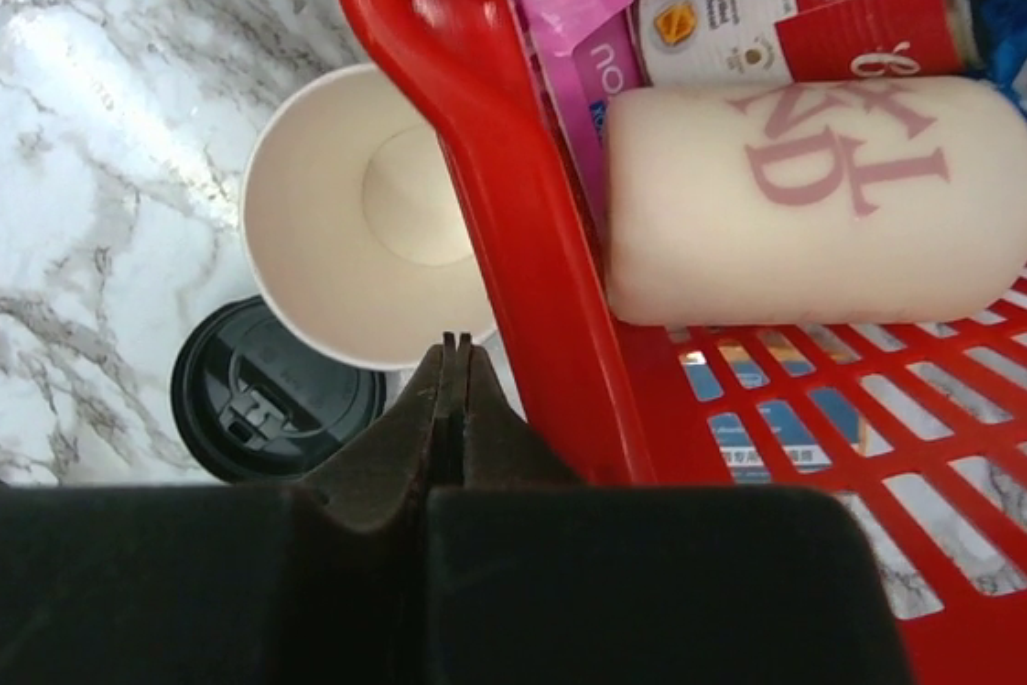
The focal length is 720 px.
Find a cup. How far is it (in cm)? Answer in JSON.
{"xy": [352, 226], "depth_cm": 30.1}
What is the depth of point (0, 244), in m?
0.34
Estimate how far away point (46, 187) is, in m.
0.34
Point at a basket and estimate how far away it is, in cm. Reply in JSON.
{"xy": [934, 398], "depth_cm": 19.1}
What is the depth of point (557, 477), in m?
0.08
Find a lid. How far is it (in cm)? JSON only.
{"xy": [262, 407], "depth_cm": 32.8}
